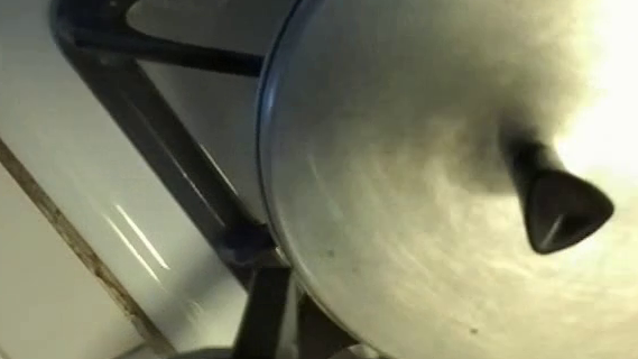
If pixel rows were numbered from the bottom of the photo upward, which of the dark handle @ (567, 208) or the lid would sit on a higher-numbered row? the lid
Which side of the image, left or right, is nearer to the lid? right
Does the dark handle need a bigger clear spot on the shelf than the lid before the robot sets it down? no
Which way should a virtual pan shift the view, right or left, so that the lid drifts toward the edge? left
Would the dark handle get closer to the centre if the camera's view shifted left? no
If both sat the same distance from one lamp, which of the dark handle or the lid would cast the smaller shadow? the dark handle
